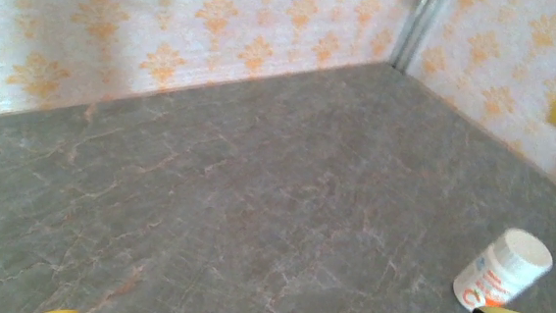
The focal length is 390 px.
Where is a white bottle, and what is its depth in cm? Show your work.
Location: (502, 269)
Edges: (464, 306), (539, 240)
Size in pixels = sqrt((539 - 464)^2 + (306 - 240)^2) = 100 px
Real size: about 8.9 cm
Distance from the camera = focal length * real size / size in pixels = 390 * 8.9 / 100 = 34.7 cm
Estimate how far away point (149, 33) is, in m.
0.454
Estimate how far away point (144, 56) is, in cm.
47.0
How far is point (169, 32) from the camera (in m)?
0.467
